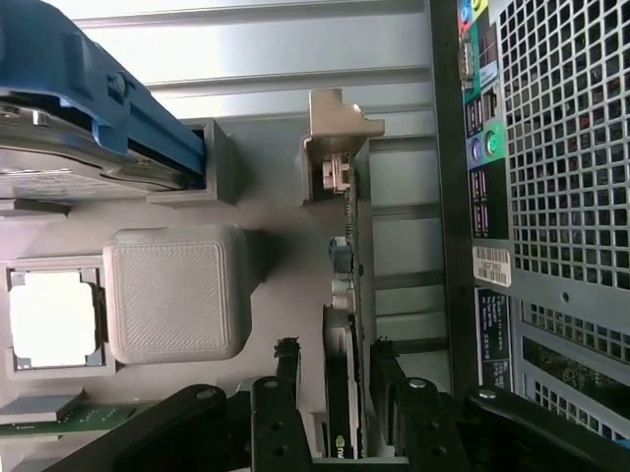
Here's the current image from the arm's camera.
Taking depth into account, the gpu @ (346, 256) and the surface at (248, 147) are 10.3 centimeters apart.
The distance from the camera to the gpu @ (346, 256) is 15.2 centimeters.
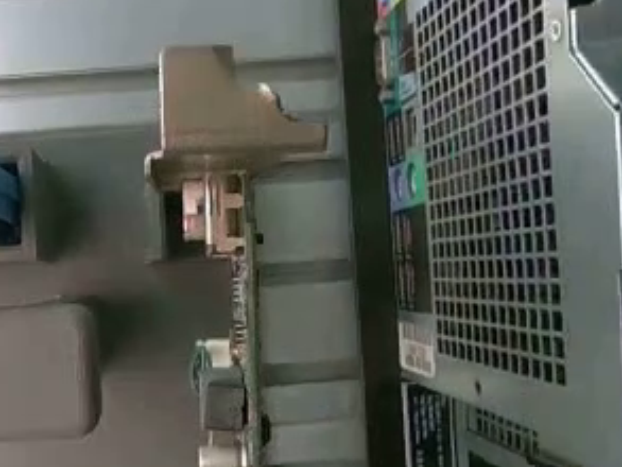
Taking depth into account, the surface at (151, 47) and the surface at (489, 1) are 14.6 centimeters apart.
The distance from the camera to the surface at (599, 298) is 18.4 centimeters.
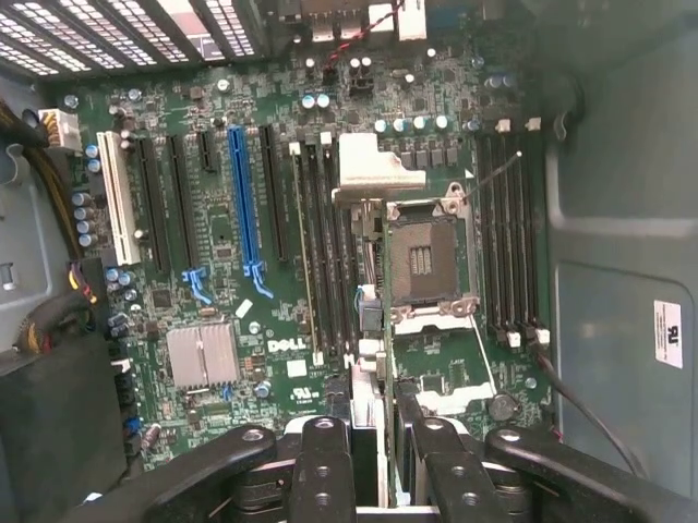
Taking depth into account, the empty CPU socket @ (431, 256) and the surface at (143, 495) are 24.5 centimeters apart.
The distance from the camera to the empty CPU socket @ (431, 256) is 29.9 centimeters.
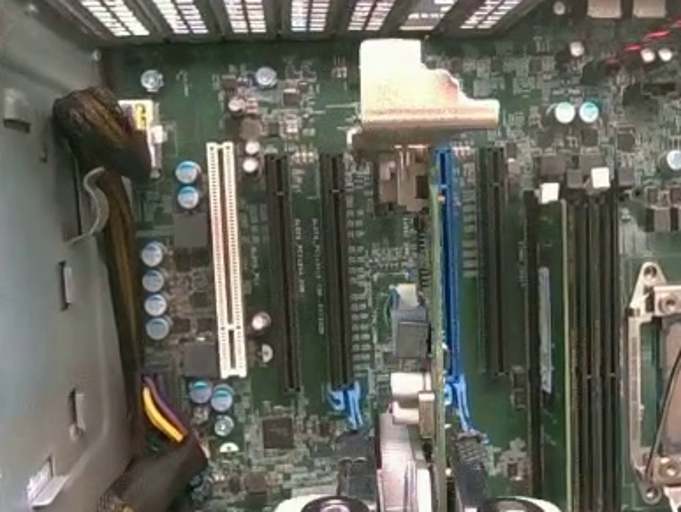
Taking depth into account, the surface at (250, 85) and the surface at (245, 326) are 9.1 centimeters apart.
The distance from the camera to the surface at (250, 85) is 26.2 centimeters.
